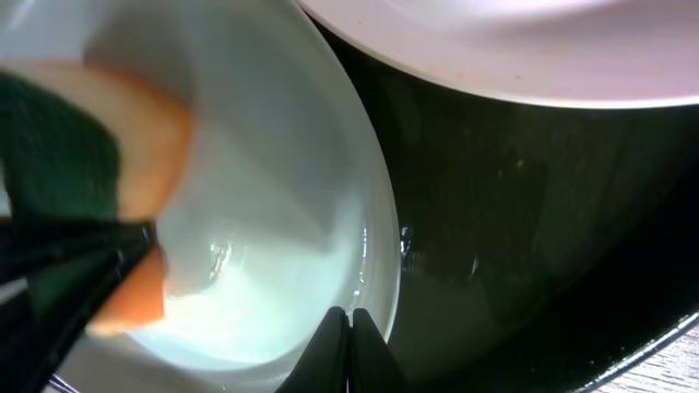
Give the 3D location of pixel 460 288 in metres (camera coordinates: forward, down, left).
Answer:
(0.113, 0.030, -0.037)

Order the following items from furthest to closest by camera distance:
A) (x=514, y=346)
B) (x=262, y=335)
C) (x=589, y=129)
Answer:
(x=262, y=335) → (x=514, y=346) → (x=589, y=129)

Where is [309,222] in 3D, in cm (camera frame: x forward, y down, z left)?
(12.4, 0.9, 1.3)

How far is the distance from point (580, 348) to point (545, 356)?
1.0cm

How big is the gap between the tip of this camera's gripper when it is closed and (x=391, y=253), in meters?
0.032

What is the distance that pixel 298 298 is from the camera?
136 millimetres

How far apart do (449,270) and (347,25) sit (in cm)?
7.8

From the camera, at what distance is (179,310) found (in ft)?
0.502

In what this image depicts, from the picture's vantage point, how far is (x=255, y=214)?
129 mm

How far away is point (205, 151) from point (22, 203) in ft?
0.175

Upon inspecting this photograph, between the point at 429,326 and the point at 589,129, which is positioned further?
the point at 429,326

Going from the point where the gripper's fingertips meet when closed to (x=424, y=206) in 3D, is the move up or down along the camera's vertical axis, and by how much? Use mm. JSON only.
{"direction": "up", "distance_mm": 31}

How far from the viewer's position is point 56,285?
0.374 ft

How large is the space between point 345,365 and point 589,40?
0.092 m

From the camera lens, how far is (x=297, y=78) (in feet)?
0.354

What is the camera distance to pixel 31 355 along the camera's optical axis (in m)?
0.108

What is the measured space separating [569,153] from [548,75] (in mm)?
23

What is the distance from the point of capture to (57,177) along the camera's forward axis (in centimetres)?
10.3

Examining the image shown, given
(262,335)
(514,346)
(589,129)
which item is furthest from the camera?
(262,335)

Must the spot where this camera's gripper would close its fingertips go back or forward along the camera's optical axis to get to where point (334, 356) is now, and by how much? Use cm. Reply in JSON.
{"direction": "back", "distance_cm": 2.8}

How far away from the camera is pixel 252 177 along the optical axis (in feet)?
0.405

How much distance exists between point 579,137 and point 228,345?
0.151m

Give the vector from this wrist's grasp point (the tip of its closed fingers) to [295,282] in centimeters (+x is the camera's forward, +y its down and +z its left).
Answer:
(3.9, -0.2, 1.9)

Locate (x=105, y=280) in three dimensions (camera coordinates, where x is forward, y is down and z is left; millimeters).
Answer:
(125, 30, 85)

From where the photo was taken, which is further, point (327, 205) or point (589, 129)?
point (327, 205)

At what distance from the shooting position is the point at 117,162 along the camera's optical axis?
0.112 meters

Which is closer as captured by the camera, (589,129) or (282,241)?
(589,129)
